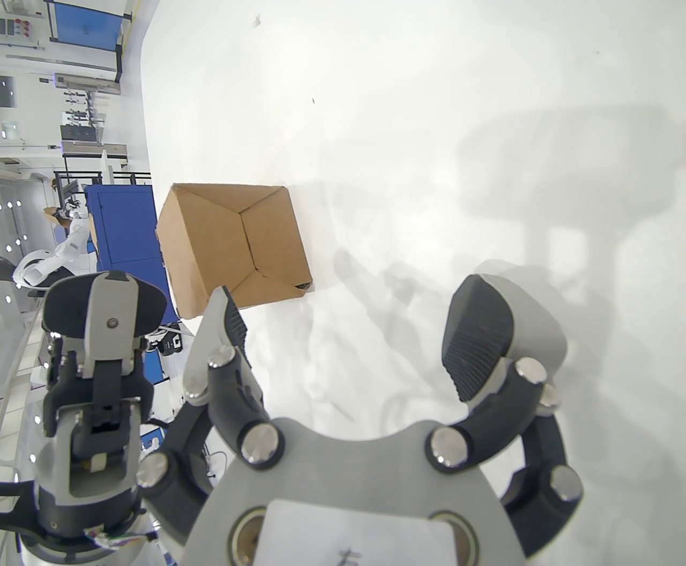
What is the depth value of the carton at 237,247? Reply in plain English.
About 0.174 metres from the camera.

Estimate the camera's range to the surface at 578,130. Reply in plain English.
It's about 0.085 metres away.

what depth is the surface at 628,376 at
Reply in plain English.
About 0.086 metres from the camera.

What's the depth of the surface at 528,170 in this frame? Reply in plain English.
The surface at 528,170 sits about 0.097 metres away.

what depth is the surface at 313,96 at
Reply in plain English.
About 0.168 metres.

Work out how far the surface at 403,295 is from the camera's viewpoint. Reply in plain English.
The depth is 0.147 metres.

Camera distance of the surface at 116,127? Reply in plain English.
Somewhere near 4.197 metres.

